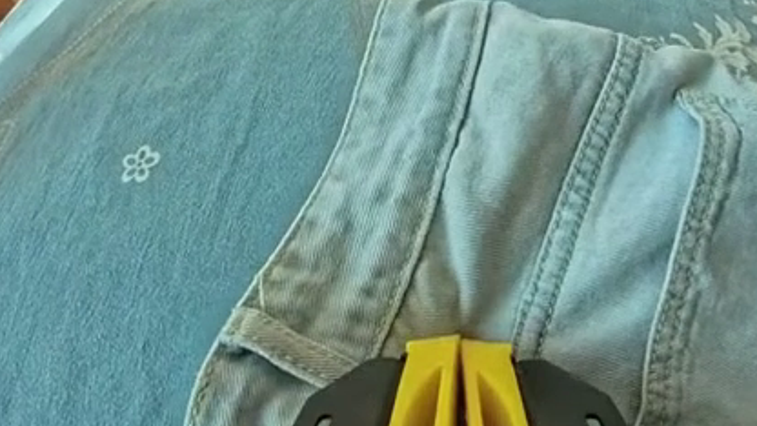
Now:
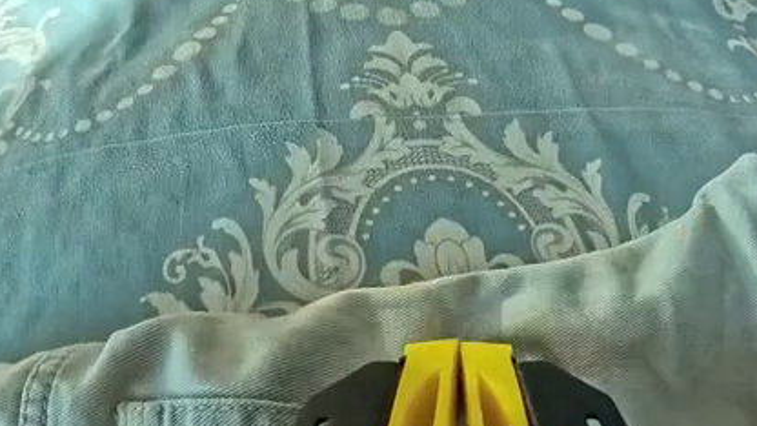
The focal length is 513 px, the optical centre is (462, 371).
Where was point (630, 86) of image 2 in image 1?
out of view
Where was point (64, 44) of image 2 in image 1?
out of view
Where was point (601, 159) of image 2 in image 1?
out of view
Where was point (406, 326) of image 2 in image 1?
out of view
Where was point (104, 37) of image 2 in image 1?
out of view
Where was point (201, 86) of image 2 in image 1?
out of view
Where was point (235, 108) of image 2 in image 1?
out of view
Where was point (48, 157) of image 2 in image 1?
out of view
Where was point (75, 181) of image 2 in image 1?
out of view
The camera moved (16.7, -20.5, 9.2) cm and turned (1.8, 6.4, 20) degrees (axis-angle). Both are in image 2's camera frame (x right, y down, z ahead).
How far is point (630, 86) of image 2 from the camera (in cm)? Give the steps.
Match in image 1: out of view, so can't triangulate
Estimated depth ≈ 31.1 cm
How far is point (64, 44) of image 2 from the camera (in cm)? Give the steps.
Match in image 1: out of view, so can't triangulate
Estimated depth ≈ 31.0 cm
